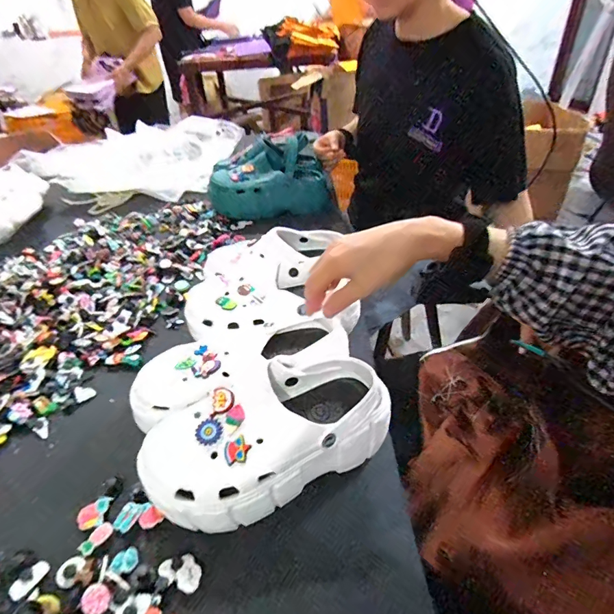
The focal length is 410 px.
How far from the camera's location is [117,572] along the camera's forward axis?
361 millimetres

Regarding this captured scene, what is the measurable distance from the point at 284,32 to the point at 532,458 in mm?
2535

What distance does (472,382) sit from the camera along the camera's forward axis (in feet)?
3.028

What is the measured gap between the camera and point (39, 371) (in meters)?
0.550

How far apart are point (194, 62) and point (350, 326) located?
2.410m

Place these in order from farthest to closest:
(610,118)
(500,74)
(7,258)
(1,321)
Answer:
(610,118), (7,258), (500,74), (1,321)

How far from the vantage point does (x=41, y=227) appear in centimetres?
93.9

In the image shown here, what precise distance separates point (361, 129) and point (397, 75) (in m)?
0.170

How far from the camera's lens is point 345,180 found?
1.063 metres

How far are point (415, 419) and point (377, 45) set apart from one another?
0.776 meters

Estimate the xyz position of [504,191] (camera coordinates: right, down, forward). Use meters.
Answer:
(0.446, -0.261, 0.924)

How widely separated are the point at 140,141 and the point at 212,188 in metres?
0.468

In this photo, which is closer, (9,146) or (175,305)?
(175,305)

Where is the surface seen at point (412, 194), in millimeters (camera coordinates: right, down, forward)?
(278, -294, 1071)

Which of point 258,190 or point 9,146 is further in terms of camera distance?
point 9,146

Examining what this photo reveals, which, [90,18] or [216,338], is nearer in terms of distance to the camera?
[216,338]

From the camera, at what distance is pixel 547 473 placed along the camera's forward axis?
72.5cm

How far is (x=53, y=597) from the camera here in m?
0.348

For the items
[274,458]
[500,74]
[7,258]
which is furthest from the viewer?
[7,258]

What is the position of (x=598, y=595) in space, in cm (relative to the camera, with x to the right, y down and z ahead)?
(43.2, 42.7, 60.4)

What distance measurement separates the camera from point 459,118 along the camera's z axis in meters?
0.868

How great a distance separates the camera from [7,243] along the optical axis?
891 millimetres

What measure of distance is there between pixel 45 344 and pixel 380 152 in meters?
0.844
